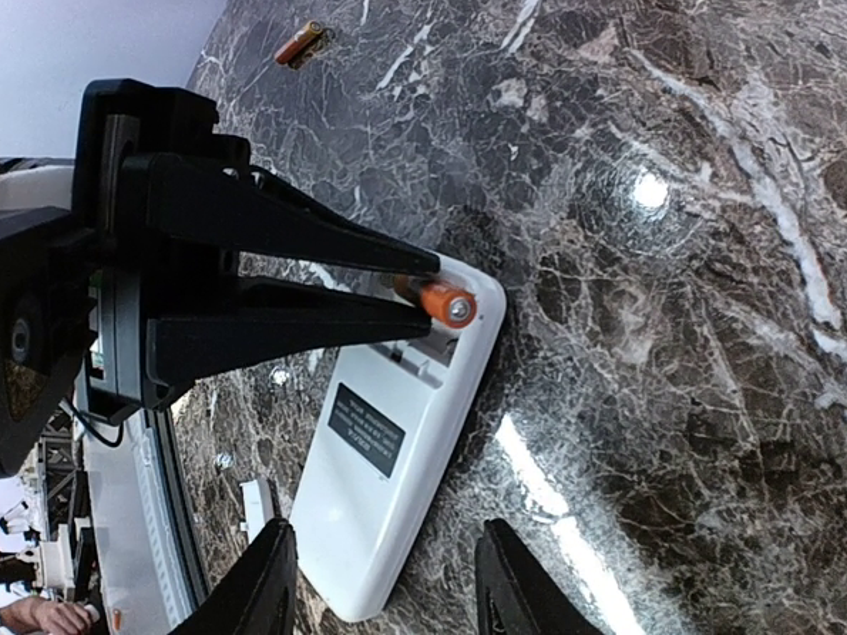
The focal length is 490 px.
how far should the hand go to the side and up or down to be in front of the orange battery near <312, 30>
In centimetres, please.
Answer:
Left 4.7 cm, up 11.8 cm.
How far ahead along the tool axis is the orange battery near <312, 30> from the TCP? In centimetres, please.
Answer:
Around 24.6 cm.
